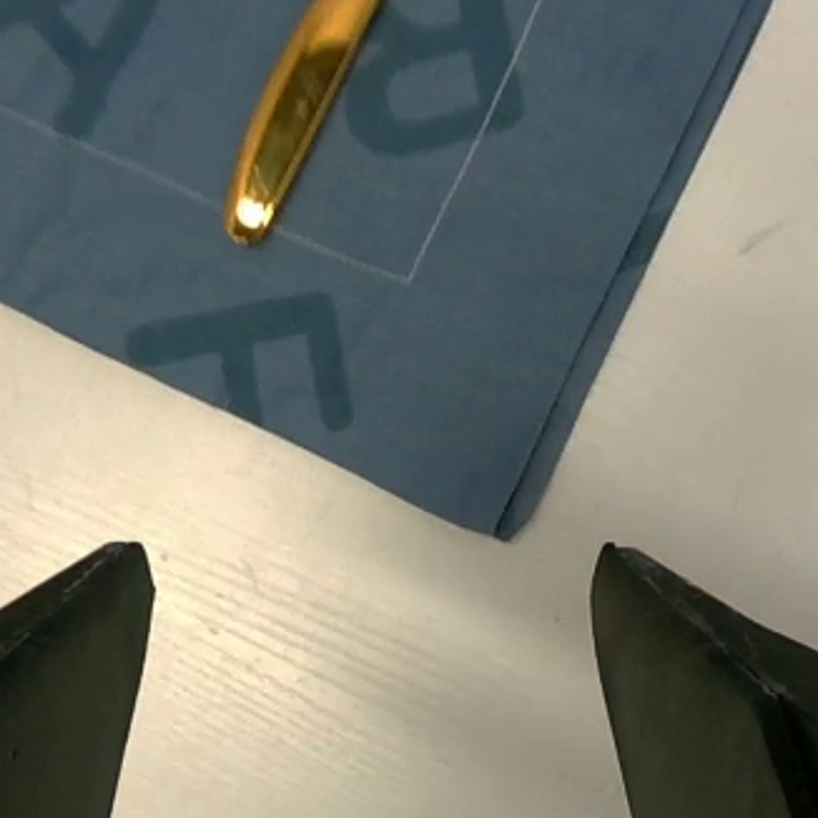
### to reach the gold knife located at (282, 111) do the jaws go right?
No

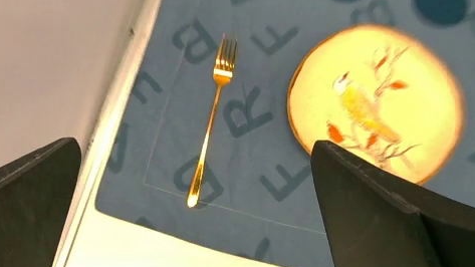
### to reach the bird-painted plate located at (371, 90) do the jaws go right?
Yes

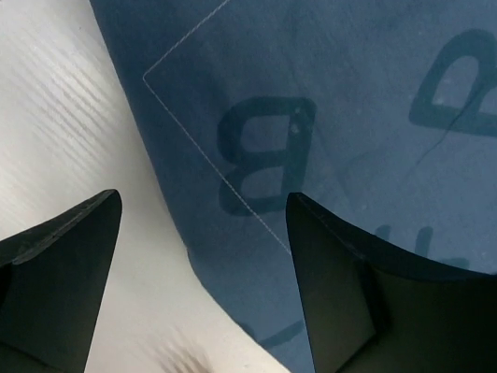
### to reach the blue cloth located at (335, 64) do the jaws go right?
Yes

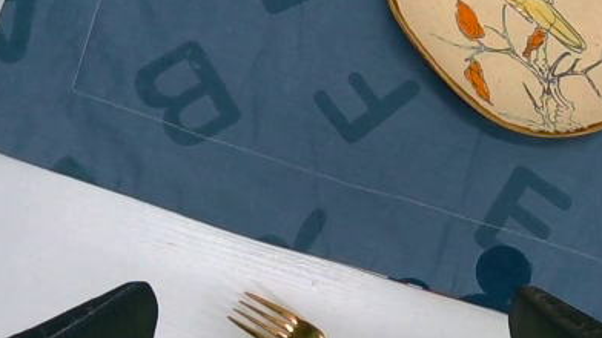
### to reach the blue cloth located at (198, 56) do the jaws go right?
No

